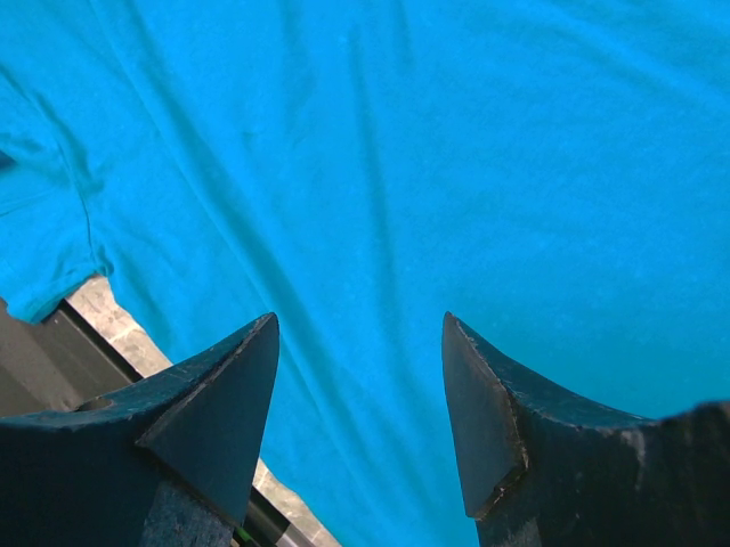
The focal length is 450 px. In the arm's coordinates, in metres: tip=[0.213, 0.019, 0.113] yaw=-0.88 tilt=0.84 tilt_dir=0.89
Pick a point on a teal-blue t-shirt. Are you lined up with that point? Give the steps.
Teal-blue t-shirt: pixel (358, 170)
Going straight down, the gripper lands at: (408, 292)
Gap right in the image ≈ -0.029 m
Gap up in the image ≈ 0.069 m
Image right, in the arm's axes = (cos(yaw), sin(yaw)) = (cos(-0.88), sin(-0.88)) = (0.637, -0.771)
Image up, in the arm's axes = (-sin(yaw), cos(yaw)) = (0.771, 0.637)
Move = gap right * image right + gap up * image up = -0.029 * (0.637, -0.771) + 0.069 * (0.771, 0.637) = (0.035, 0.066) m
New position = tip + move = (0.213, 0.019) + (0.035, 0.066) = (0.248, 0.085) m
Distance to move = sqrt(0.035^2 + 0.066^2) = 0.075 m
Lined up (within 0.02 m)? 0.075 >= 0.02, so no
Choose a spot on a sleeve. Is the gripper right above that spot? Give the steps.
Sleeve: pixel (47, 256)
Going straight down, the gripper lands at: (408, 292)
Gap right in the image ≈ -0.248 m
Gap up in the image ≈ 0.019 m
Image right, in the arm's axes = (cos(yaw), sin(yaw)) = (cos(-0.88), sin(-0.88)) = (0.637, -0.771)
Image up, in the arm's axes = (-sin(yaw), cos(yaw)) = (0.771, 0.637)
Move = gap right * image right + gap up * image up = -0.248 * (0.637, -0.771) + 0.019 * (0.771, 0.637) = (-0.143, 0.203) m
New position = tip + move = (0.213, 0.019) + (-0.143, 0.203) = (0.070, 0.222) m
Distance to move = sqrt((-0.143)^2 + 0.203^2) = 0.248 m
Lined up (within 0.02 m)? 0.248 >= 0.02, so no
